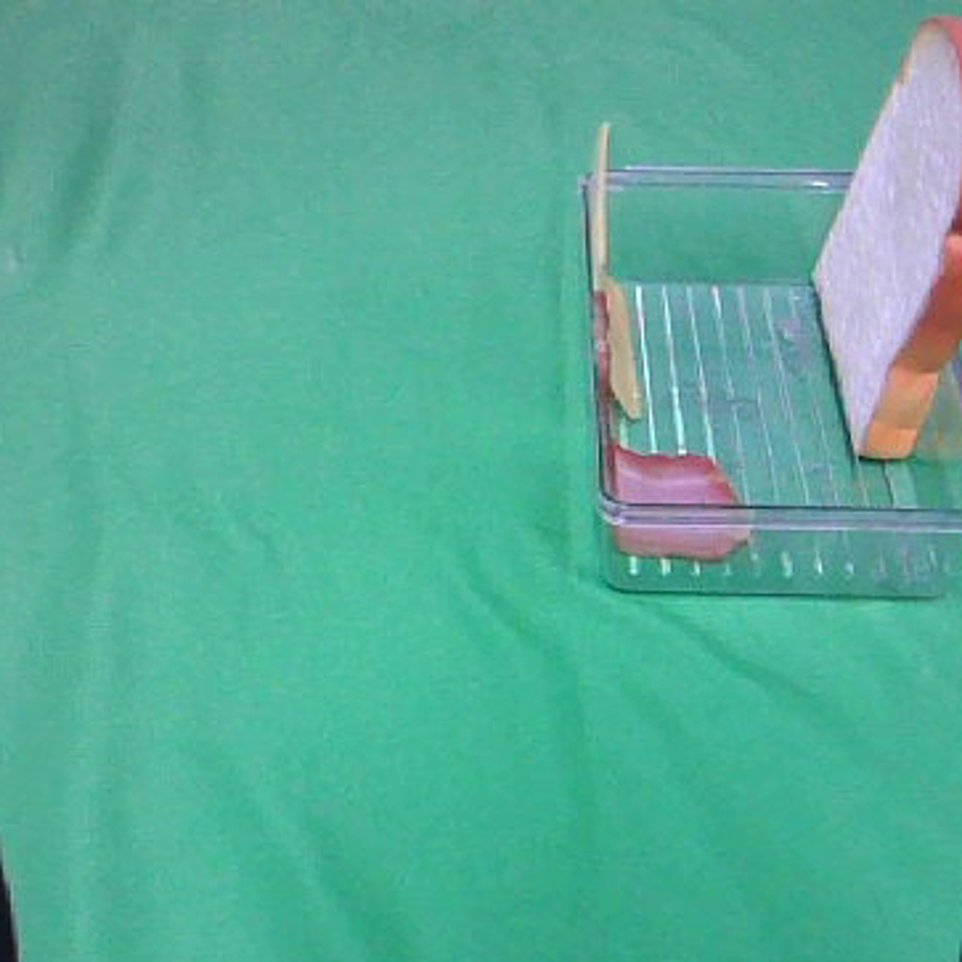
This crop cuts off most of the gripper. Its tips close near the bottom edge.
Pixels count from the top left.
Q: Is the gripper currently to the right of the bread slice at pixel (907, 263), so that it must move left? Reply YES or NO.
A: NO
Q: Where is the bread slice at pixel (907, 263) vertically relative to where my hand is pointing, in the wrist camera image (cm)?
A: up by 1.2
Q: Determine the left-right offset of the green cloth at pixel (488, 912) from the fingertips. Report lengths in cm.
A: right by 0.4
